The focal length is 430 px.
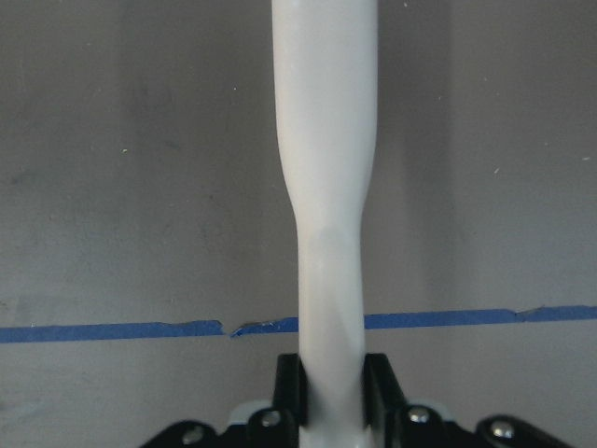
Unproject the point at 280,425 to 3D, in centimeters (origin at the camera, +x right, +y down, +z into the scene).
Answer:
(-0.5, 5.1, 11.1)

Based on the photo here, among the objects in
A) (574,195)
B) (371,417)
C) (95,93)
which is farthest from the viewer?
(574,195)

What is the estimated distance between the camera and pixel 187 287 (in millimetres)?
270

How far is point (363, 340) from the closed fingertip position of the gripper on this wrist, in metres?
0.019

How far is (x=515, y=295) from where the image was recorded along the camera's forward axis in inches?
11.10

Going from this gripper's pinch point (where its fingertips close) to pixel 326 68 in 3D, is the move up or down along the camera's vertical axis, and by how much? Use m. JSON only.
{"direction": "up", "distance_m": 0.116}

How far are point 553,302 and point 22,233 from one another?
0.338 metres

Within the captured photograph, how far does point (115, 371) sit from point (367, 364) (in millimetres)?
192

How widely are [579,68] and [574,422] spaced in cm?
23.5

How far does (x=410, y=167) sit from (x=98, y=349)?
226 mm

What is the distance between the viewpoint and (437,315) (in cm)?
28.1

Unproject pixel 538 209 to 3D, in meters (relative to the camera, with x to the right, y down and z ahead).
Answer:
(0.152, -0.010, 0.276)

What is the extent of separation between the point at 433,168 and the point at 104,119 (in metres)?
0.201

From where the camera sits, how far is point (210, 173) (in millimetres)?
262

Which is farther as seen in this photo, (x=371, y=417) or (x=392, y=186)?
(x=392, y=186)

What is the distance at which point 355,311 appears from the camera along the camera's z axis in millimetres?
160

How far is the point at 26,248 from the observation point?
26.2 centimetres

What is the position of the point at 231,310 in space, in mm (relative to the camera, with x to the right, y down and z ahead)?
(-43, 53, 273)

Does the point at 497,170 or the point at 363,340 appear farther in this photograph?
the point at 497,170

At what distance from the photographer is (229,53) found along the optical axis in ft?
0.835

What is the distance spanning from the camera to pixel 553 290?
0.929 feet

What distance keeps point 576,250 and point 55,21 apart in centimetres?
34.9

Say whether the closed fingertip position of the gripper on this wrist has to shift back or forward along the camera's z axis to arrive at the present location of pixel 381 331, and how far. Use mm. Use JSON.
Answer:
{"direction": "forward", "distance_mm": 119}

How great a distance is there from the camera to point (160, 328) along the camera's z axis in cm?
27.2

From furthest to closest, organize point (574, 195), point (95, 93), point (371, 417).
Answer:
1. point (574, 195)
2. point (95, 93)
3. point (371, 417)

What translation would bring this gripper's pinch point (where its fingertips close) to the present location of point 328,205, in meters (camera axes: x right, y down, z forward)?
(-0.001, -0.065, 0.001)

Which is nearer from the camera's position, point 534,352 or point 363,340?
point 363,340
